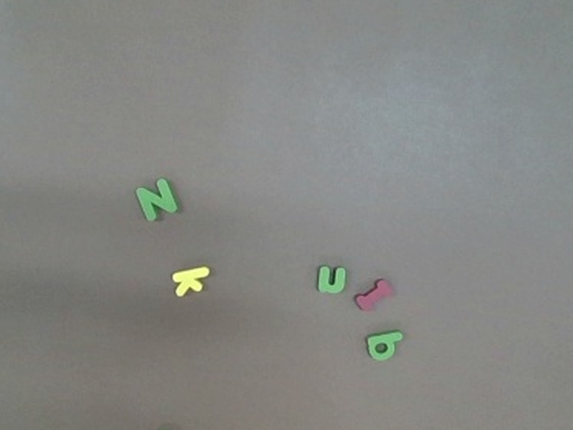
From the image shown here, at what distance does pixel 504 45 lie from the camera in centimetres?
52.7

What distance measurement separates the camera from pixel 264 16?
52.6cm

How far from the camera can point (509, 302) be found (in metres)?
0.548

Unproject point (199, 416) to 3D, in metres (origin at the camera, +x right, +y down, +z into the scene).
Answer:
(-0.084, 0.194, 0.558)

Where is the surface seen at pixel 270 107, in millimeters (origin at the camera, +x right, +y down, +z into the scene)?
(-15, -94, 532)

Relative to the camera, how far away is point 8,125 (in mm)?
533

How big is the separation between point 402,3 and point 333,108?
105 mm

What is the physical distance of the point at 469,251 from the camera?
544mm

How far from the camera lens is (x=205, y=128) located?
0.534m

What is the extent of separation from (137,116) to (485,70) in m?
0.307

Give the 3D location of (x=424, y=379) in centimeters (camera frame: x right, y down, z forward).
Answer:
(13.0, 15.6, 55.5)

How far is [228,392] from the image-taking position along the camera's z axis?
1.823 feet

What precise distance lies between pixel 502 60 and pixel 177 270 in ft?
1.119

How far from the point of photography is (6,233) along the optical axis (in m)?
0.542

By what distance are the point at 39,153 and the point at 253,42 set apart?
0.215m

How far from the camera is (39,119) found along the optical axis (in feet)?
1.749

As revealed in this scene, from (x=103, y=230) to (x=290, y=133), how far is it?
19.1 cm
